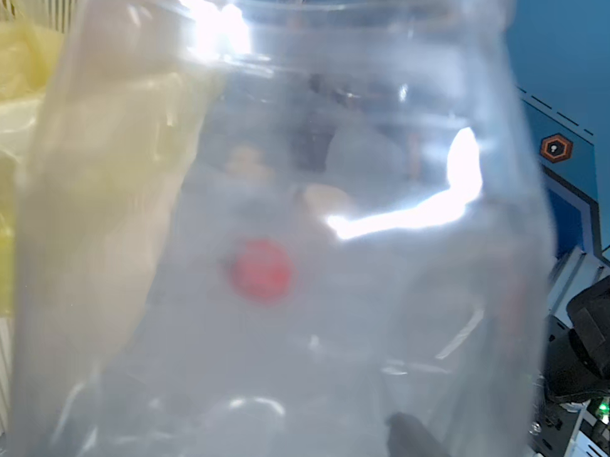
Of the point at x=591, y=140 and the point at x=14, y=204, the more distant from the viewpoint is the point at x=591, y=140.
Along the camera's viewing axis, the point at x=39, y=29 is 30 centimetres out.
From the lens, the point at x=562, y=395 is about 53 centimetres away.
Seen from the camera, the point at x=604, y=240 lies at a depth of 77 centimetres.
The scene depth at the point at x=88, y=452 is 16 centimetres.
